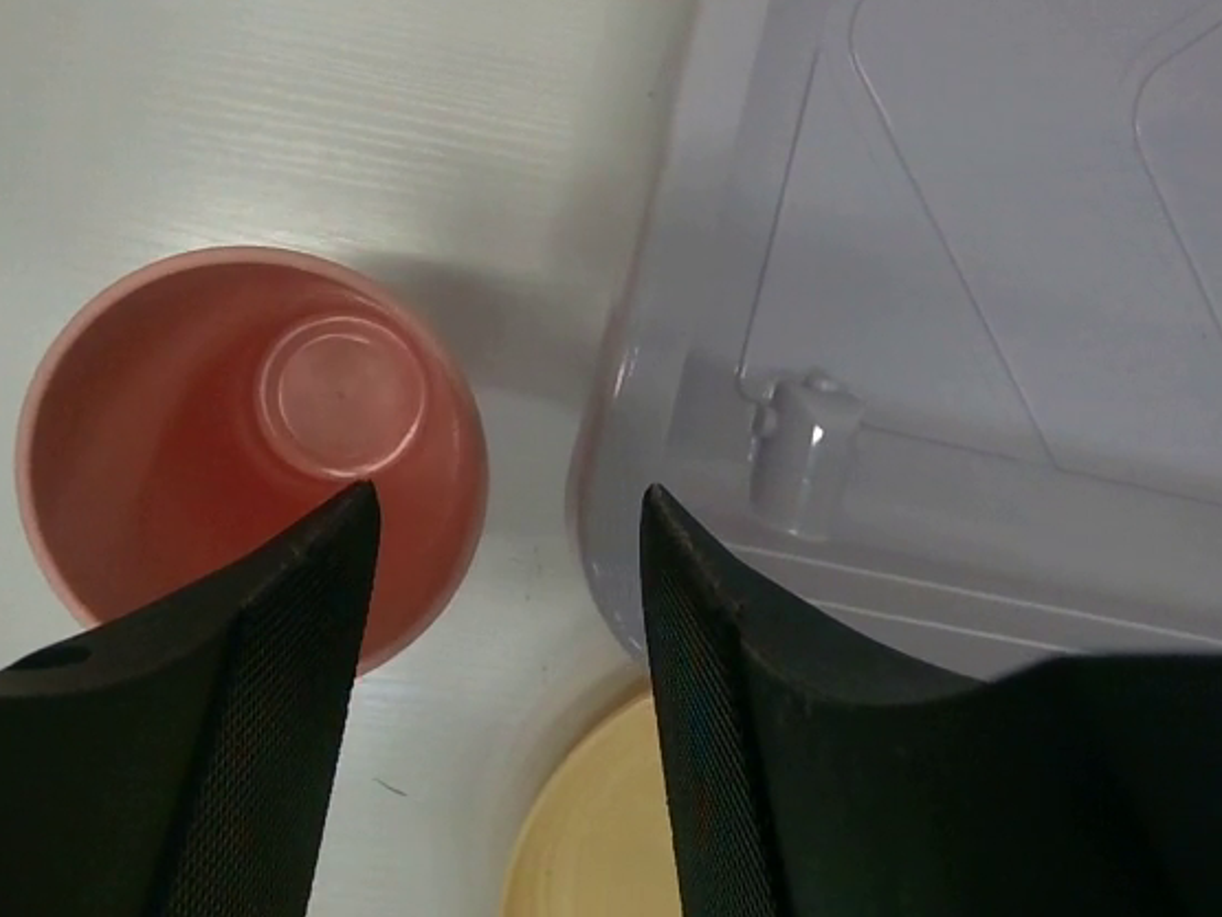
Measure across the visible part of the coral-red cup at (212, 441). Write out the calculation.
Real size ≈ 8.6 cm
Endpoints: (22, 409), (484, 487)
Size in the image = √((484 − 22)² + (487 − 409)²) = 469 px
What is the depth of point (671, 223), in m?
0.18
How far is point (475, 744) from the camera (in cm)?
30.7
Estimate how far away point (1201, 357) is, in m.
0.31
